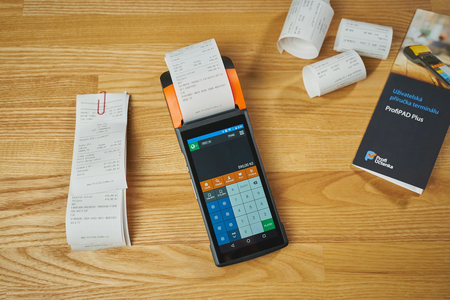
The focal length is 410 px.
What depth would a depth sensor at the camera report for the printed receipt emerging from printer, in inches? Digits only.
16.1

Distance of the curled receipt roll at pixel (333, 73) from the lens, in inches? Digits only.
17.4

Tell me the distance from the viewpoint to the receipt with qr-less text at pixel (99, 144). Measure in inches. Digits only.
17.3

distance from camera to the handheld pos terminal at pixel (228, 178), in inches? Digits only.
16.5

